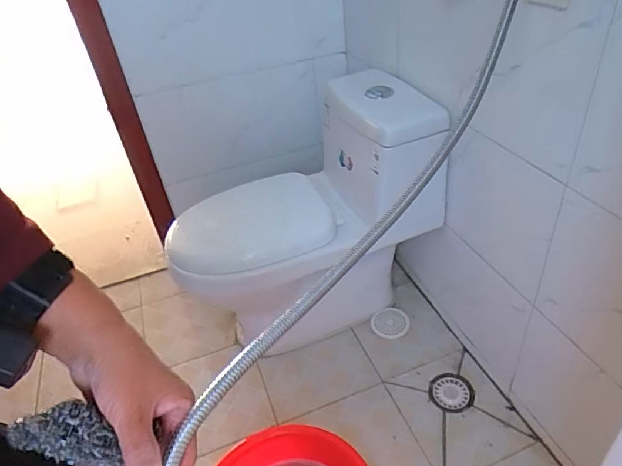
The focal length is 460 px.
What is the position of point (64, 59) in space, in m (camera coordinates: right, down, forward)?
(-0.692, -0.488, 1.320)

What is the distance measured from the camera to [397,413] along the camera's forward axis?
1.167 metres

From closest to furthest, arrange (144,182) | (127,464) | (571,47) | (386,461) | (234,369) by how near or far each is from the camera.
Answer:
(127,464)
(234,369)
(571,47)
(386,461)
(144,182)

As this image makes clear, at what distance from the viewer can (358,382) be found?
123.8 centimetres

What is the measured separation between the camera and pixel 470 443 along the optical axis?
1.077 m

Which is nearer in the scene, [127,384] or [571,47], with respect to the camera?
[127,384]

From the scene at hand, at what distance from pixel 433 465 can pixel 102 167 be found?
51.36 inches

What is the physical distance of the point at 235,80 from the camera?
1.405 m

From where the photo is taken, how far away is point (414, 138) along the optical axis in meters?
1.009

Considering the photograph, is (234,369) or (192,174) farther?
(192,174)

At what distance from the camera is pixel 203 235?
1.375m

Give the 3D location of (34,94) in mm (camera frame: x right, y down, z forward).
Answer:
(-820, -412, 1397)

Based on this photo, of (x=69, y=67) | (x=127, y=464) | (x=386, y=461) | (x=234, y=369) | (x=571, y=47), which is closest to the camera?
(x=127, y=464)

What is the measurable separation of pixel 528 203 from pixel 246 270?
632mm

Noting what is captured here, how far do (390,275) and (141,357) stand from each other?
1.222 m

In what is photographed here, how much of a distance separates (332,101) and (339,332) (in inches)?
25.78

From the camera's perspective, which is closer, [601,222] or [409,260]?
[601,222]

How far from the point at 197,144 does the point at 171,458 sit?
1.265m

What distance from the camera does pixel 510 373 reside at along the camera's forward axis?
44.79 inches

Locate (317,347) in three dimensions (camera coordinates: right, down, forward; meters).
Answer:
(0.020, 0.330, 1.329)

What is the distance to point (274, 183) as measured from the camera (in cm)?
131.1

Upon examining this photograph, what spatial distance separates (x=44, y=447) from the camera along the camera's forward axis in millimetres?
313

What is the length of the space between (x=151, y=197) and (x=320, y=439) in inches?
37.43
